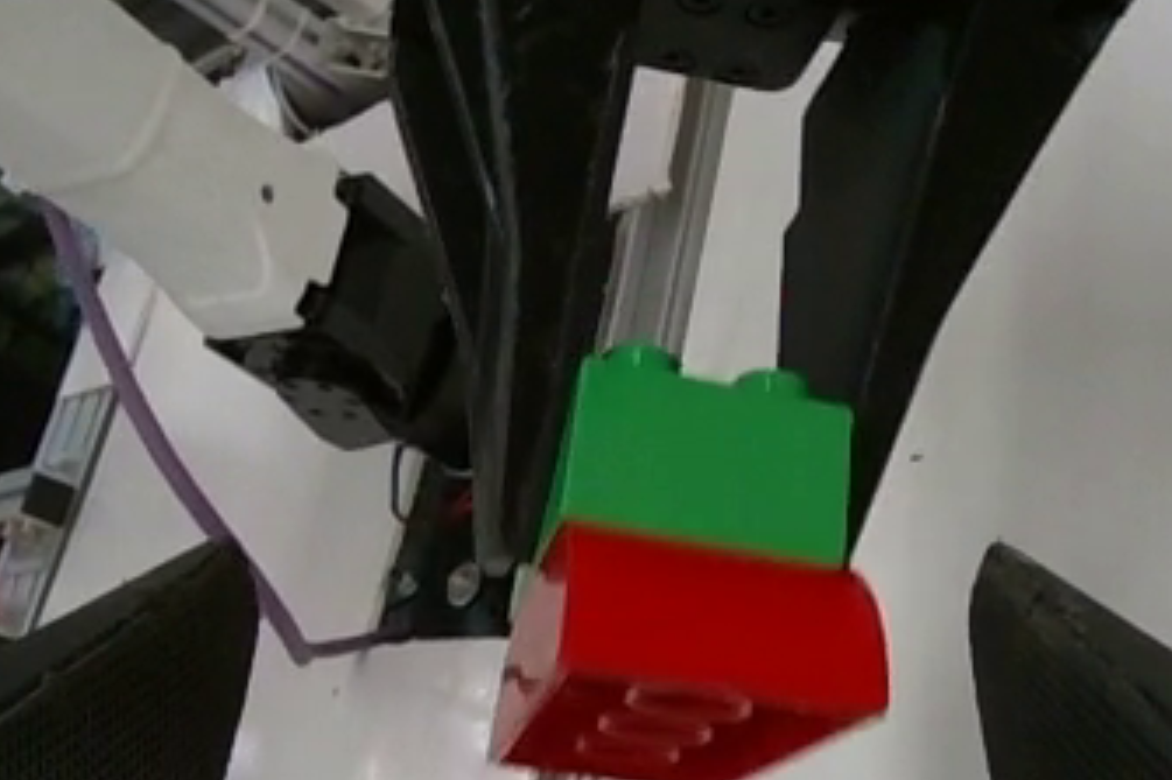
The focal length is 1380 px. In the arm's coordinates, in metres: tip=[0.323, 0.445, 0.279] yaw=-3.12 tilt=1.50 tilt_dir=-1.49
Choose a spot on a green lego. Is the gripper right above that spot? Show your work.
Green lego: pixel (673, 456)
Going straight down, the gripper lands at: (611, 567)
Gap right in the image ~ 0.008 m
Gap up in the image ~ 0.011 m
Image right, in the arm's axes = (cos(yaw), sin(yaw)) = (cos(-3.12), sin(-3.12)) = (-1.000, -0.022)
Image up, in the arm's axes = (-sin(yaw), cos(yaw)) = (0.022, -1.000)
Move = gap right * image right + gap up * image up = 0.008 * (-1.000, -0.022) + 0.011 * (0.022, -1.000) = (-0.008, -0.011) m
Goal = tip + move = (0.323, 0.445) + (-0.008, -0.011) = (0.315, 0.434) m
Length of the move = sqrt((-0.008)**2 + (-0.011)**2) = 0.014 m
Lined up (within 0.02 m)? 0.014 < 0.02, so yes
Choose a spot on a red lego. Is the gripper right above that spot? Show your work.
Red lego: pixel (662, 666)
Going straight down, the gripper lands at: (611, 567)
Gap right in the image ~ 0.014 m
Gap up in the image ~ -0.017 m
Image right, in the arm's axes = (cos(yaw), sin(yaw)) = (cos(-3.12), sin(-3.12)) = (-1.000, -0.022)
Image up, in the arm's axes = (-sin(yaw), cos(yaw)) = (0.022, -1.000)
Move = gap right * image right + gap up * image up = 0.014 * (-1.000, -0.022) + (-0.017) * (0.022, -1.000) = (-0.014, 0.017) m
Goal = tip + move = (0.323, 0.445) + (-0.014, 0.017) = (0.309, 0.462) m
Length of the move = sqrt((-0.014)**2 + 0.017**2) = 0.022 m
Lined up (within 0.02 m)? 0.022 >= 0.02, so no
